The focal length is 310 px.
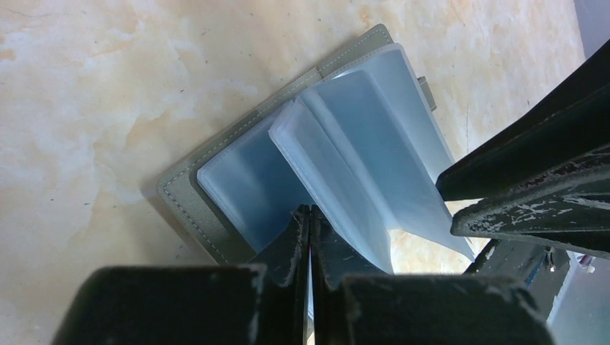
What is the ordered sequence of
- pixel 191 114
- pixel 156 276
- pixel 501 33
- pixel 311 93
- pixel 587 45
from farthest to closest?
pixel 587 45 > pixel 501 33 > pixel 311 93 > pixel 191 114 > pixel 156 276

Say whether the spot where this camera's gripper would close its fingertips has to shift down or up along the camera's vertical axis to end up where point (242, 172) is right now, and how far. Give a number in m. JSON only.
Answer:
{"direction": "up", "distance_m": 0.019}

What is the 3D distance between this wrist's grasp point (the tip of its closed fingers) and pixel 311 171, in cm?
3.5

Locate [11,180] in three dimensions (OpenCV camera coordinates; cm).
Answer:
(-9.6, 0.3, 9.9)

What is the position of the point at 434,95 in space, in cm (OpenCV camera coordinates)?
(9.7, -6.0, 24.2)

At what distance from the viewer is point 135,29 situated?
123 millimetres

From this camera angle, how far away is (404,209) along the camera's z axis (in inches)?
6.20

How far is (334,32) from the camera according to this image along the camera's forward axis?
0.609 feet

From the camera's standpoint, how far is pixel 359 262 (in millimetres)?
85

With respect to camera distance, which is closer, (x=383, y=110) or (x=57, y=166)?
(x=57, y=166)

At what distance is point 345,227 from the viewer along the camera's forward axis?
4.94 inches

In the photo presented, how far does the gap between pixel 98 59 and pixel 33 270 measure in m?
0.076

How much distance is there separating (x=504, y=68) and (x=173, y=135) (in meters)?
0.338

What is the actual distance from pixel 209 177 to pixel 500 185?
0.396ft

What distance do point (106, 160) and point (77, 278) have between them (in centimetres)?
4.2

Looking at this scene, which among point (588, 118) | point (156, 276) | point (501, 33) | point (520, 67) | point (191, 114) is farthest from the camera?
point (520, 67)

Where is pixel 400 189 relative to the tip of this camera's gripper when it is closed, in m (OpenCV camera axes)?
(0.044, -0.011, 0.002)

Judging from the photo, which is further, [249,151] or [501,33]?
[501,33]

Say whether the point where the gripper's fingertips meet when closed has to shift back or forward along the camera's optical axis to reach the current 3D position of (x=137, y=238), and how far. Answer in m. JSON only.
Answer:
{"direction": "back", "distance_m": 0.032}

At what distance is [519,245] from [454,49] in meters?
0.201

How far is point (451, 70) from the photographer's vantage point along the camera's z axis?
0.854 ft

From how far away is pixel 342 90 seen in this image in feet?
0.472

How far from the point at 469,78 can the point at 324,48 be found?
0.166m

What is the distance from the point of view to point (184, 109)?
132 millimetres

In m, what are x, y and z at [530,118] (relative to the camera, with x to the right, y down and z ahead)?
(0.080, -0.020, 0.112)

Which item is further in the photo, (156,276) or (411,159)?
(411,159)

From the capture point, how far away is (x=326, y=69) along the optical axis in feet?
0.588
